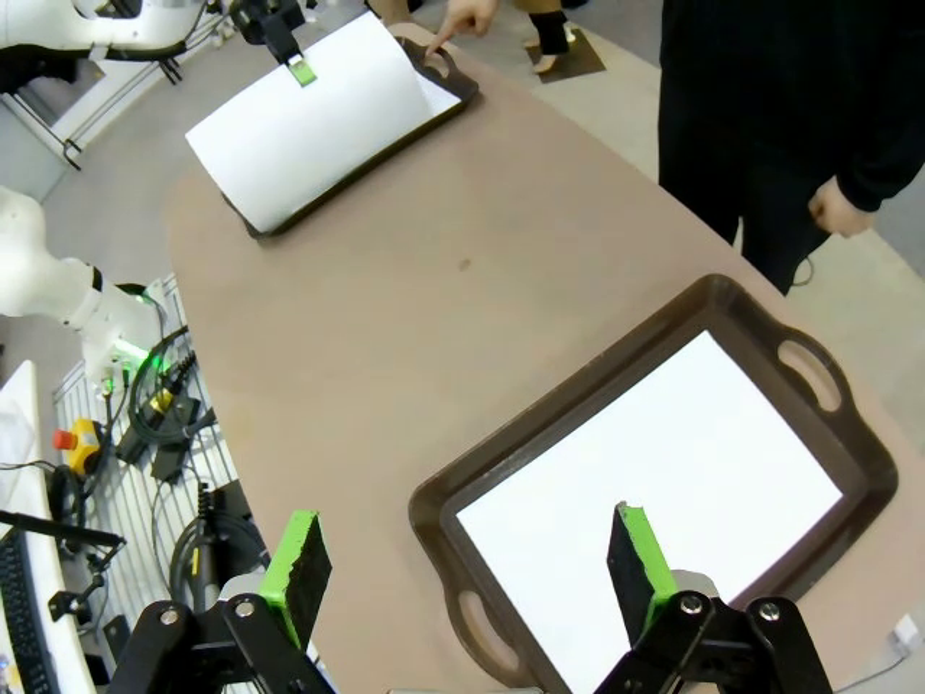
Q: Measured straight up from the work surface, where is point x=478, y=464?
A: 1.9 centimeters
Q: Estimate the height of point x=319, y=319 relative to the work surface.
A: 0.0 centimeters
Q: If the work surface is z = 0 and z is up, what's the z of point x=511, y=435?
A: 2.0 centimeters
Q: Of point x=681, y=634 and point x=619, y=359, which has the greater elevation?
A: point x=681, y=634
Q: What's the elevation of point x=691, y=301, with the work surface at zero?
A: 2.1 centimeters
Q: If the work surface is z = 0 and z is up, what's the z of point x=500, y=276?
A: 0.0 centimeters
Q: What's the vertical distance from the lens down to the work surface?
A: 47.9 centimeters
